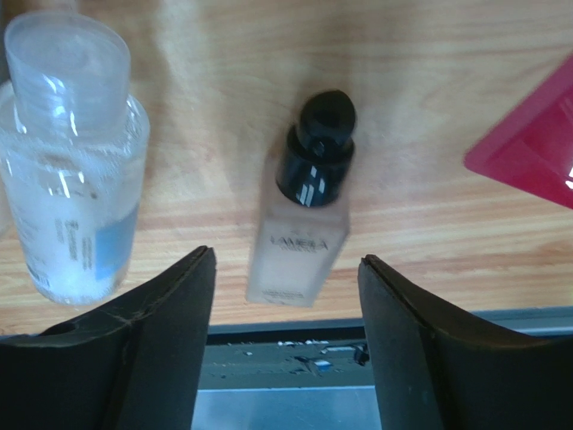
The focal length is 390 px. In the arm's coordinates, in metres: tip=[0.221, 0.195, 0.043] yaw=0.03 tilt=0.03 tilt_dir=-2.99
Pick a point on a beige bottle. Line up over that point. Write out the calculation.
Beige bottle: pixel (303, 215)
Spot straight below the gripper: (287, 258)
Error right in the picture ≈ 0.006 m
Error up in the picture ≈ 0.021 m
Picture right, in the arm's axes = (cos(yaw), sin(yaw)) = (cos(0.03), sin(0.03)) = (1.000, 0.030)
Picture up, in the arm's axes = (-sin(yaw), cos(yaw)) = (-0.030, 1.000)
Move = error right · picture right + error up · picture up = 0.006 · (1.000, 0.030) + 0.021 · (-0.030, 1.000) = (0.005, 0.021) m
Goal = tip + move = (0.221, 0.195) + (0.005, 0.021) = (0.226, 0.216) m
Length of the move = √(0.005² + 0.021²) = 0.022 m
Lined up already (within 0.02 m)? 0.022 ≥ 0.02, so no
